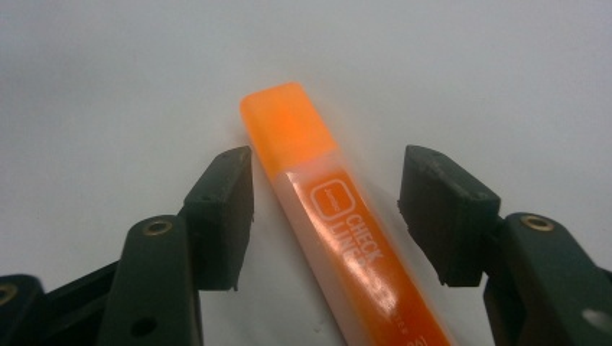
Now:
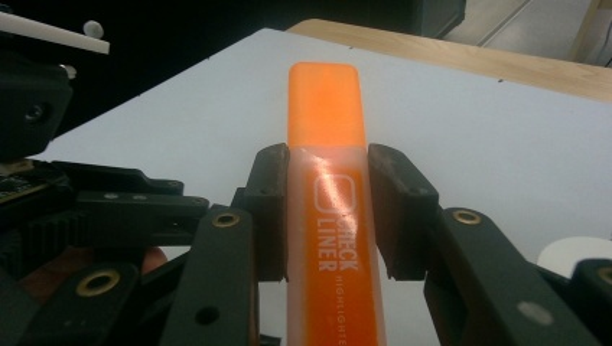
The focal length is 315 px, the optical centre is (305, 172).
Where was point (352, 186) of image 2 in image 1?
moved
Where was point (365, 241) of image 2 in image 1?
moved
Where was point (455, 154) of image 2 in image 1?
[535, 119]
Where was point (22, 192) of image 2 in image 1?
moved
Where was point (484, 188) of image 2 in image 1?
[606, 200]
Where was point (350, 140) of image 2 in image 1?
moved
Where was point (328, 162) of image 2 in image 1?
moved
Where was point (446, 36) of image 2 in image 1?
out of view
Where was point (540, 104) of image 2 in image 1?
out of view
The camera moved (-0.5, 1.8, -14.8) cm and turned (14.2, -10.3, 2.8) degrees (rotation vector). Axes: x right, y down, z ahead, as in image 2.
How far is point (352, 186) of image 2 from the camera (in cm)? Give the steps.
Same point in image 1: it moved, so can't triangulate
Depth by eye ≈ 8.3 cm
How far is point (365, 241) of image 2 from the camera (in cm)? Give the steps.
Same point in image 1: it moved, so can't triangulate
Depth by eye ≈ 7.8 cm
